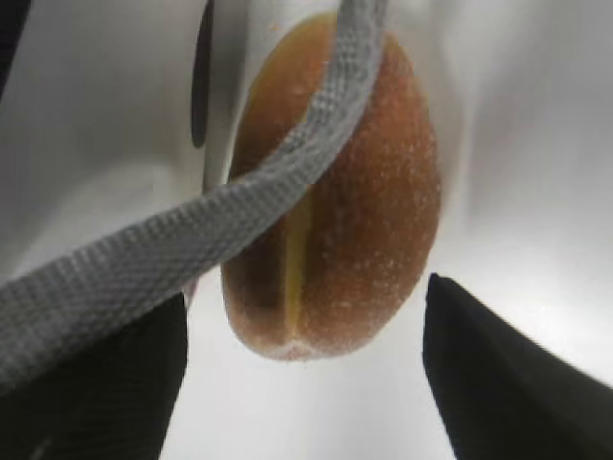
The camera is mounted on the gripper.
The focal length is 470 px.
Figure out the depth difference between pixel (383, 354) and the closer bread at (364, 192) approx. 57 millimeters
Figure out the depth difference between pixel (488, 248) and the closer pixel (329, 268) approx. 25 millimeters
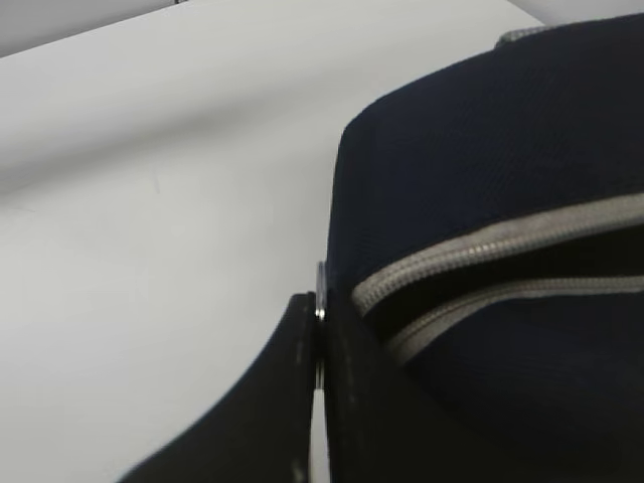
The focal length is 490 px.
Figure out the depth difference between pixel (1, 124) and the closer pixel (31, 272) approx. 140 millimeters
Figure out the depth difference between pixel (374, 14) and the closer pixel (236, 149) approx. 124 millimeters
